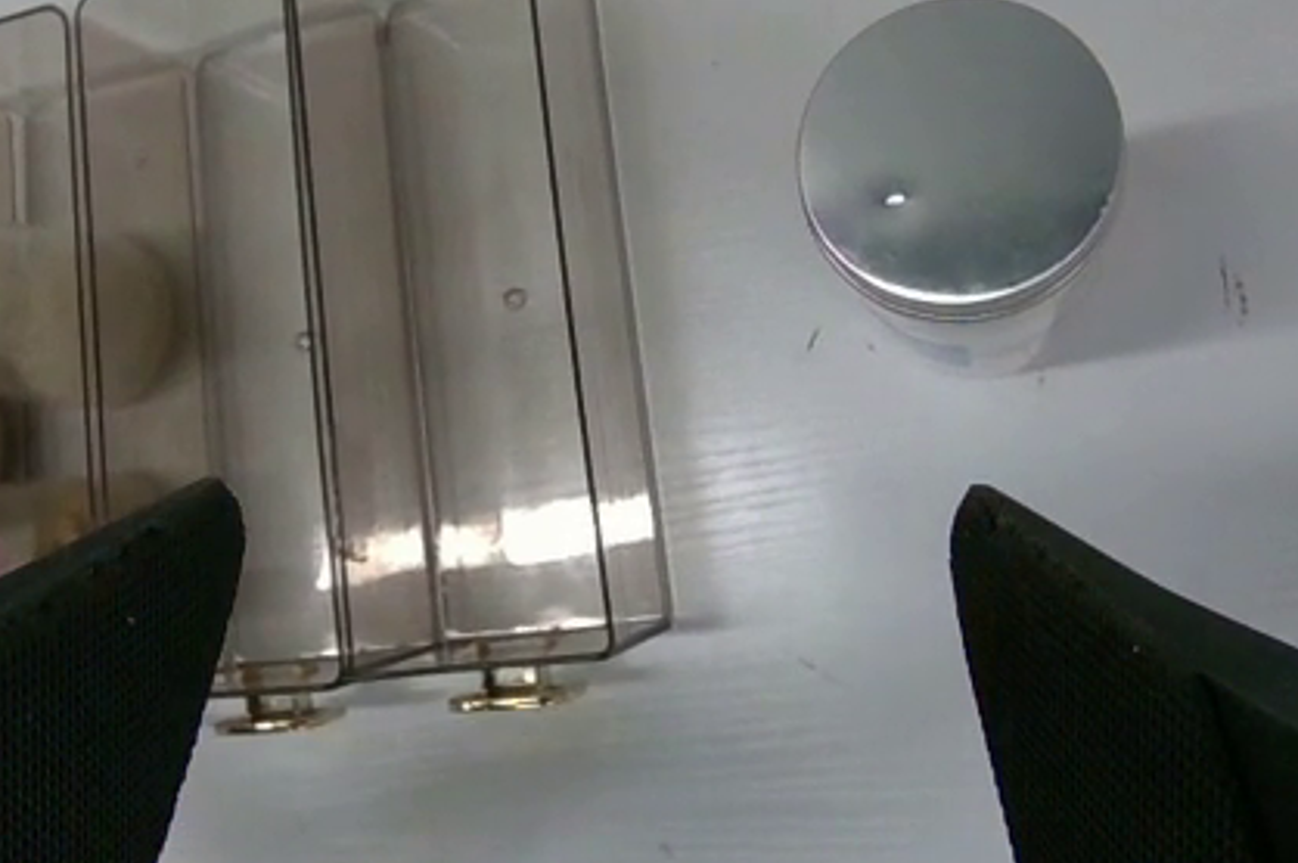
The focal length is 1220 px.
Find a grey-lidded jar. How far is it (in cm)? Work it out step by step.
Location: (961, 138)
Opposite edges: (877, 309), (1040, 12)
Apparent size = √((1040 − 877)² + (309 − 12)²) = 339 px
Physical size ≈ 6.0 cm
Distance = focal length × physical size / apparent size = 1220 × 6.0 / 339 = 21.6 cm
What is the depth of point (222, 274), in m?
0.435
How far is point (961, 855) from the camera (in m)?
0.344
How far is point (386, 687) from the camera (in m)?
0.402
